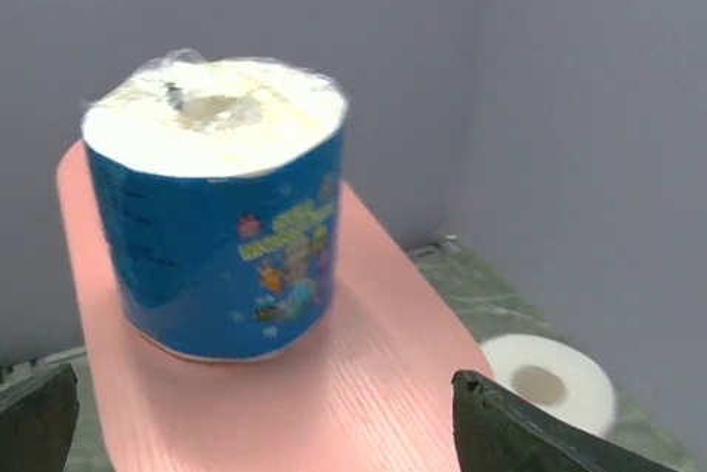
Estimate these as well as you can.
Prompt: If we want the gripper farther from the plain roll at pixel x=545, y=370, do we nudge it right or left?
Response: left

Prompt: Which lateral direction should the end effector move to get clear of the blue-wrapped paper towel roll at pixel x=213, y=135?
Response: right

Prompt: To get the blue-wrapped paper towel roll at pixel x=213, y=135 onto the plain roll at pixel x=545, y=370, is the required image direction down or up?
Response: down

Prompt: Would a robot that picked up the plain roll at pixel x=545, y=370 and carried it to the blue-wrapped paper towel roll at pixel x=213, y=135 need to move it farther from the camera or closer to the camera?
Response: closer

